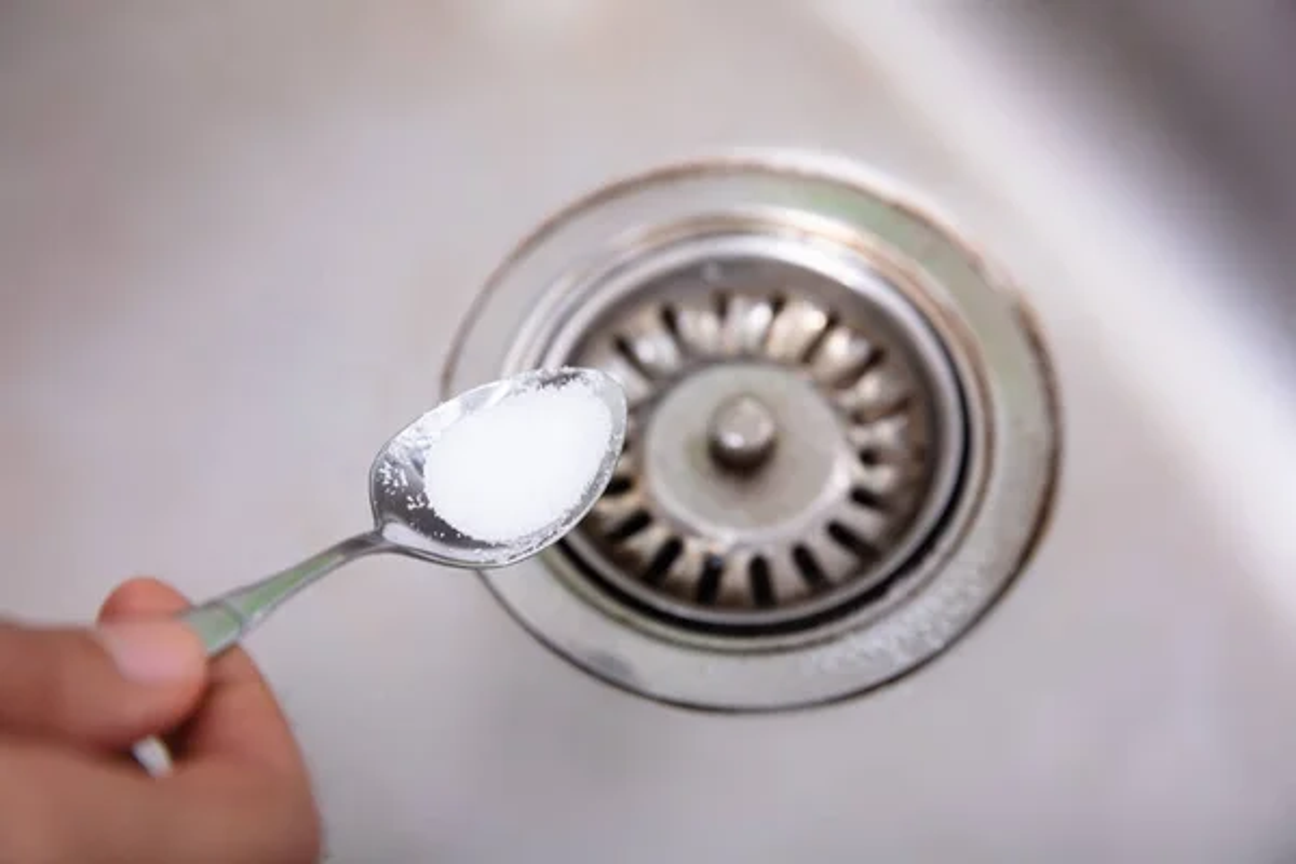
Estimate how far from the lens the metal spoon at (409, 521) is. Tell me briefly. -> Approximately 31.7cm.
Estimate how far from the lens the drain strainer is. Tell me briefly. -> Approximately 37.3cm.
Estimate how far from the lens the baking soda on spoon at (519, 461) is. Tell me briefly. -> Approximately 32.5cm.
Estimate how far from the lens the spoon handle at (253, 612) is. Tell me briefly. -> Approximately 27.4cm.
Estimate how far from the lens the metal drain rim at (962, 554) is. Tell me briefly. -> Approximately 34.2cm.
